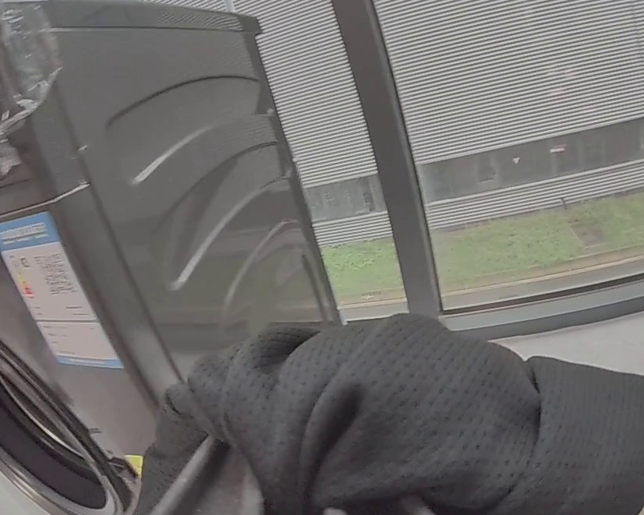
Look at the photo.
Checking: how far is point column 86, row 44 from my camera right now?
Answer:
Depth: 20.8 cm.
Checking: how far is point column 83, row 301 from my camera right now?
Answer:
Depth: 21.9 cm.
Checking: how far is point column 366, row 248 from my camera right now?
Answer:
Depth: 99.2 cm.
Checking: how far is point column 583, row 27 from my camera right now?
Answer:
Depth: 66.5 cm.
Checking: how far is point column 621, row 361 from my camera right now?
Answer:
Depth: 81.0 cm.
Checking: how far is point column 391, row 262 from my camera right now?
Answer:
Depth: 99.2 cm.
